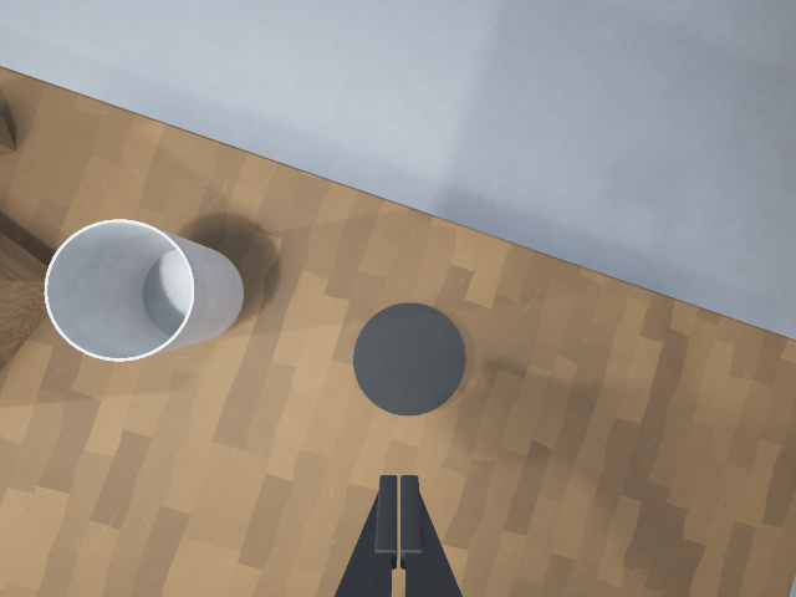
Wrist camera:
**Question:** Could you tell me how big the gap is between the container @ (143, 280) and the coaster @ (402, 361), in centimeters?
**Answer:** 10 centimetres

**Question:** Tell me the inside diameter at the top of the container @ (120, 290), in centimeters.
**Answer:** 8 centimetres

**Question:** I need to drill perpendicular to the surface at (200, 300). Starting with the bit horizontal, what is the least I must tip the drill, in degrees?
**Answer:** 0°

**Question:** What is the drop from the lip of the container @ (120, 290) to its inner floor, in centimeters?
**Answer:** 11 centimetres

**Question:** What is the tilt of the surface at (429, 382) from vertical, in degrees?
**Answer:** 90°

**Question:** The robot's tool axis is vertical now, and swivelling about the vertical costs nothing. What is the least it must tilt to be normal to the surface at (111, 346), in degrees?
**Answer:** 90°

